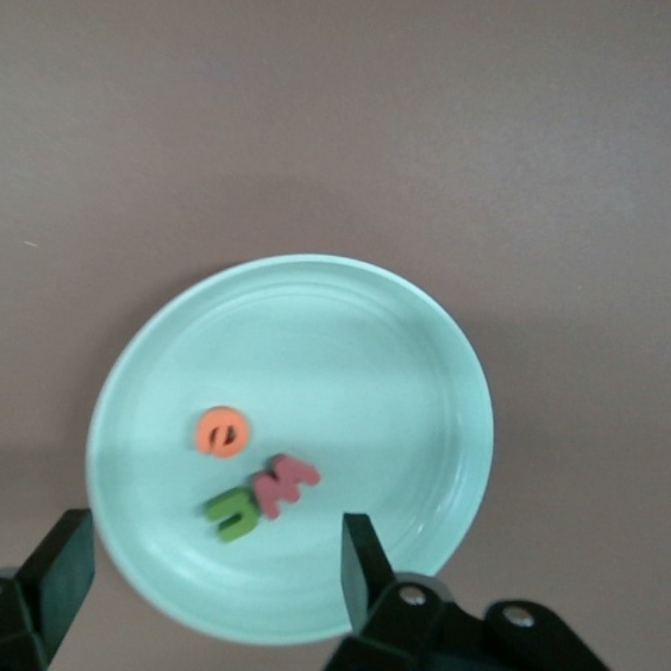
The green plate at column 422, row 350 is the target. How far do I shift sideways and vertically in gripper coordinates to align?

9.5 centimeters to the right; 4.1 centimeters up

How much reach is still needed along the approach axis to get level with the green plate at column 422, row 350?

11.1 centimeters

